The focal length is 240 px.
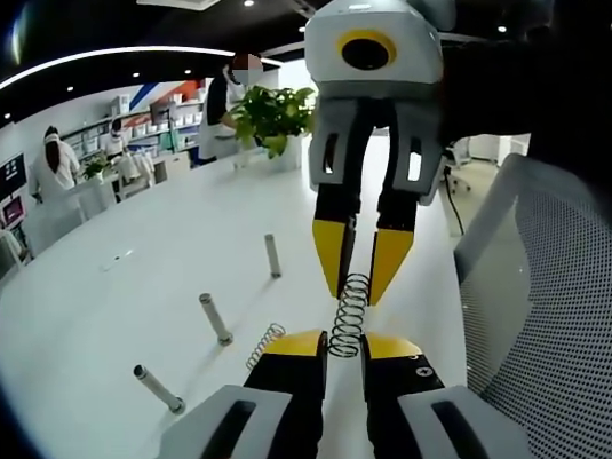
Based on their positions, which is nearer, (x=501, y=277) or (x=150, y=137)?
(x=501, y=277)

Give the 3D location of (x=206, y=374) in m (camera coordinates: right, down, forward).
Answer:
(-0.093, 0.130, 0.176)

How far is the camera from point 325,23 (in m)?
0.09

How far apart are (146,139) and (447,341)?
4.00m

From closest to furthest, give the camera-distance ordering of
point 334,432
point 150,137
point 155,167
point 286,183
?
point 334,432, point 286,183, point 155,167, point 150,137

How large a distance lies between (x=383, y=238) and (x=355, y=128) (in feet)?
0.24

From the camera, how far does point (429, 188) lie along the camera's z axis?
124 millimetres

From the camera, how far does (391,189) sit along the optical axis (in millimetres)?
133

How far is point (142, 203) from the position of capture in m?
0.72

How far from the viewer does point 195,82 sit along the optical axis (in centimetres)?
353.7

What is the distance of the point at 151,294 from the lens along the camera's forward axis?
281 mm

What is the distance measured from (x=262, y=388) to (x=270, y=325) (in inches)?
6.73

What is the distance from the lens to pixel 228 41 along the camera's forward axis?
3124 mm

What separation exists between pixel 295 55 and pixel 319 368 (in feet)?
16.12

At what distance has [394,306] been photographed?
0.24 m

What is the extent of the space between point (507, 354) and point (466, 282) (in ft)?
0.44

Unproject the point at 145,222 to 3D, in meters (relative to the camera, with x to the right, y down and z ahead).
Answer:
(-0.431, -0.016, 0.544)

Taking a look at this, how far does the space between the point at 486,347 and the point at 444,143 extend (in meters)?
0.18

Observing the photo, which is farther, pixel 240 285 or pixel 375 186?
pixel 375 186

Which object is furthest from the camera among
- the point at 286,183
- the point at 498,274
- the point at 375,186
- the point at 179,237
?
the point at 286,183

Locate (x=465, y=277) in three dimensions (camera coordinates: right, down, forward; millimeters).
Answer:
(203, 64, 258)

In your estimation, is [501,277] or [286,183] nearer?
[501,277]

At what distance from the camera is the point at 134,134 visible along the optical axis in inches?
106.27
